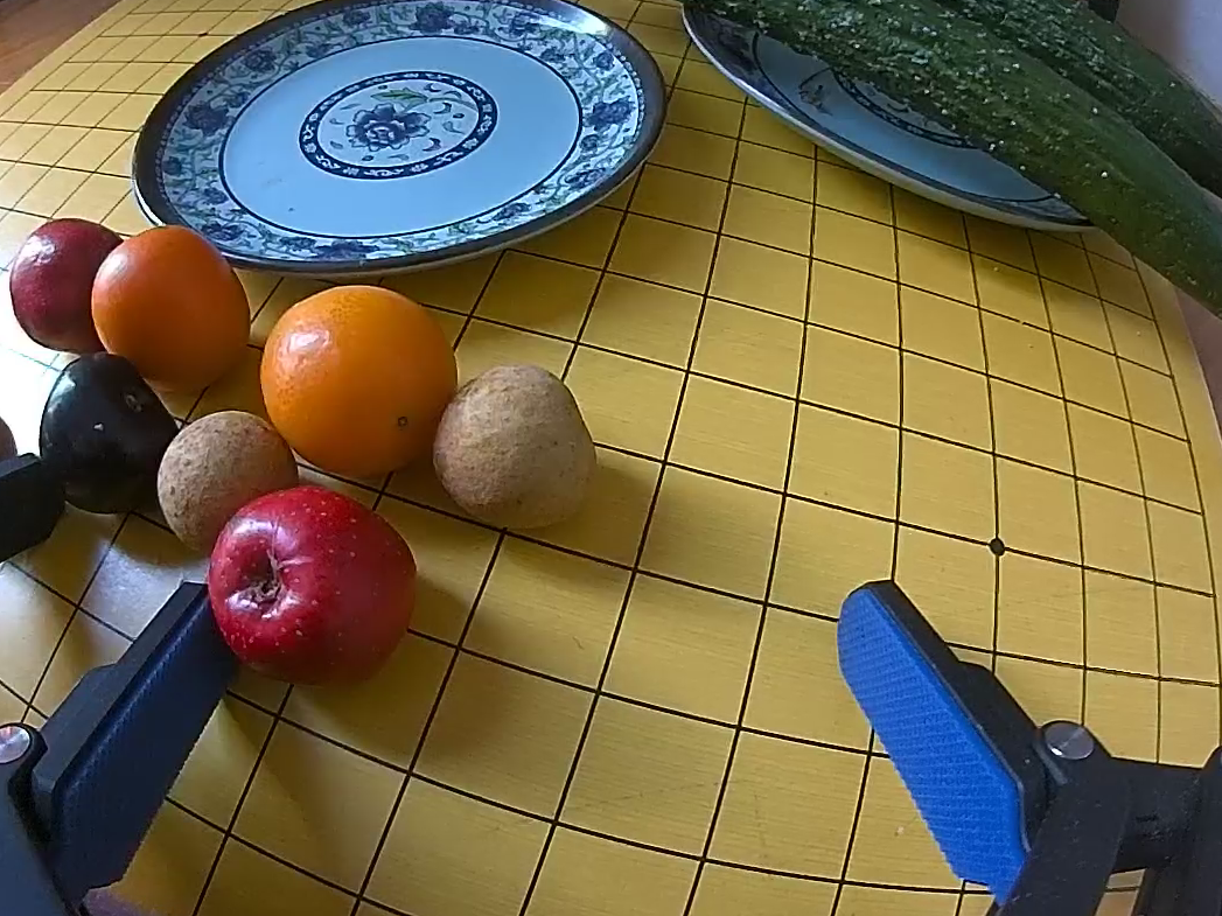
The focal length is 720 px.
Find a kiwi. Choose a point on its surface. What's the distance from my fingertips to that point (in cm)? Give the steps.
Where the fingertips would meet: pixel (547, 582), depth: about 12.9 cm
Kiwi: pixel (515, 455), depth: about 10.6 cm
Forward = object depth - fingertip depth = 10.6 - 12.9 = -2.3 cm
Right of the fingertips: about -0.5 cm
Down from the fingertips: about -2.6 cm
Distance = sqrt(forward^2 + right^2 + down^2) = sqrt((-2.3)^2 + (-0.5)^2 + (-2.6)^2) = 3.5 cm
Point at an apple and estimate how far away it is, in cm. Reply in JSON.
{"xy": [307, 577], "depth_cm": 8.9}
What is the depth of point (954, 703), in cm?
7.0
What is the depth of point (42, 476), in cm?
10.9
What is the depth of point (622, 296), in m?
0.158
